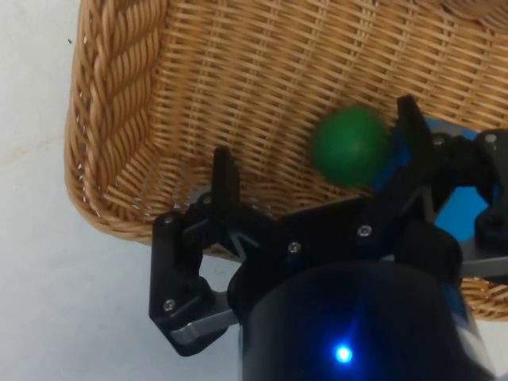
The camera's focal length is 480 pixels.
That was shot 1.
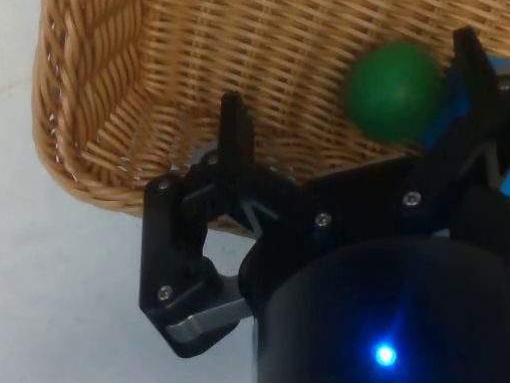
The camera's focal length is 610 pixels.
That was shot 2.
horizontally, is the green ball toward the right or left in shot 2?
right
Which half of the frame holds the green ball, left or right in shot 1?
right
